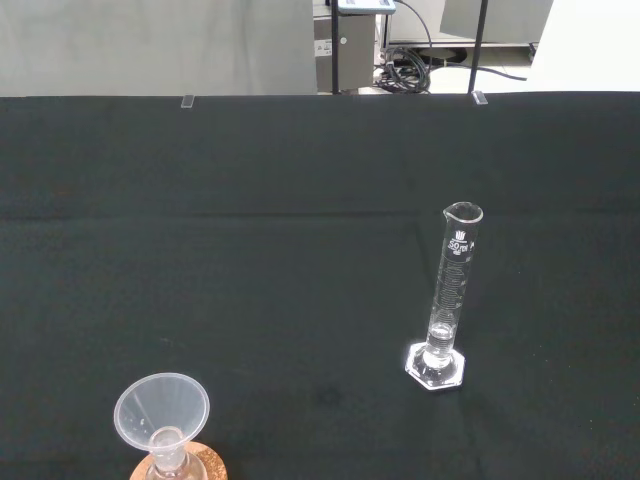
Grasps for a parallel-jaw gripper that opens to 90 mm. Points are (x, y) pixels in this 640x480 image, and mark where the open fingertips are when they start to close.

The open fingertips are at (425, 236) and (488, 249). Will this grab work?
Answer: Yes

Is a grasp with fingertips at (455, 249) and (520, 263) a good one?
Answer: No

